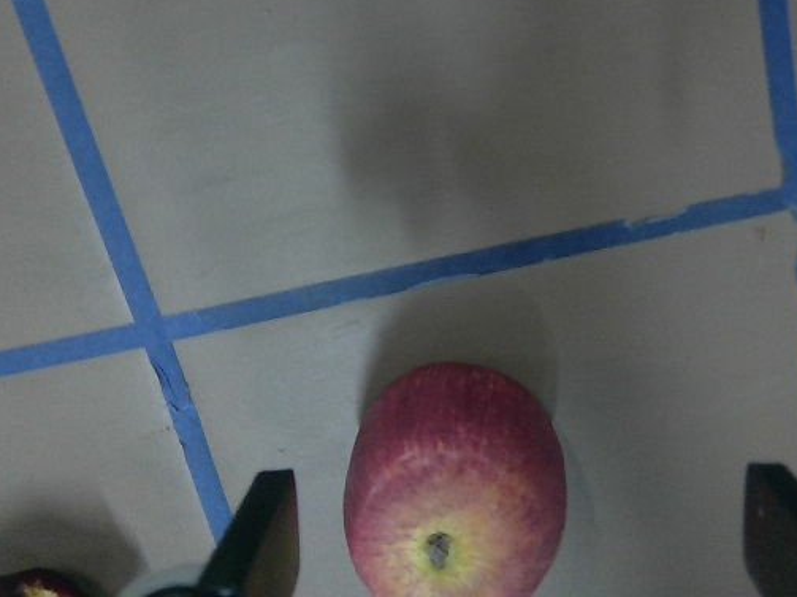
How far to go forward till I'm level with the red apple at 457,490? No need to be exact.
The along-axis distance from the fingertips to the red apple at 457,490 works out to 6 cm.
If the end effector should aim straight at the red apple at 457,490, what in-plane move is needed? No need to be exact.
To face the red apple at 457,490 head-on, the hand should translate 1 cm left and 3 cm down.
